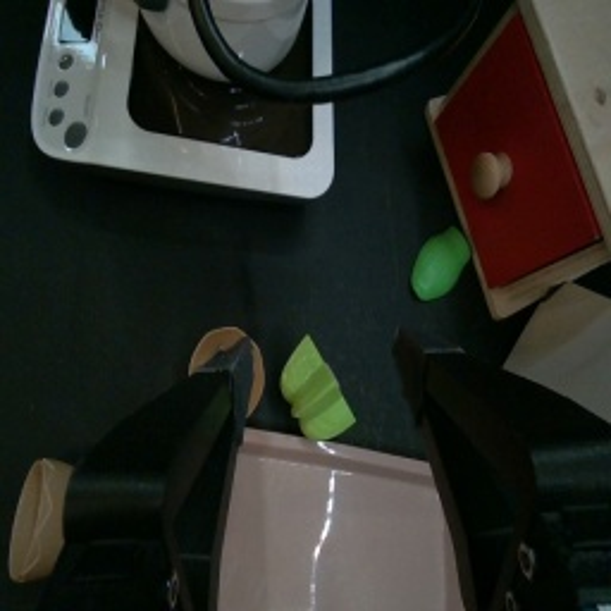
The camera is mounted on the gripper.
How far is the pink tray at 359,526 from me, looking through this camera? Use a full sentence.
The range from the camera to the pink tray at 359,526 is 23.3 centimetres.
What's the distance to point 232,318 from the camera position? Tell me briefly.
The scene depth at point 232,318 is 23.7 centimetres.
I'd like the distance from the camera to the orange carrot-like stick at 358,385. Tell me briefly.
I can't see the orange carrot-like stick here.
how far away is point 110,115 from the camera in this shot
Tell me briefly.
In camera coordinates, point 110,115 has a depth of 21.3 centimetres.
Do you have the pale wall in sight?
No.
